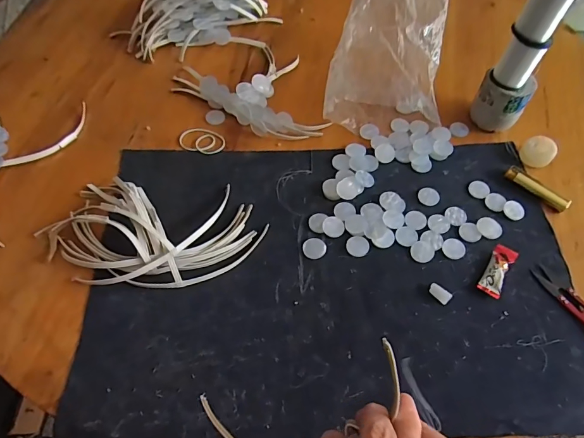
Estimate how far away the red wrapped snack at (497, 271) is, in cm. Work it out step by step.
Edge pixels: (509, 248), (486, 294)
True span ~ 5.6 cm
Apparent span = sqrt((509 - 486)**2 + (294 - 248)**2) = 51 px
Focal length ~ 380 px
Depth = focal length * true span / apparent span = 380 * 5.6 / 51 = 41.7 cm
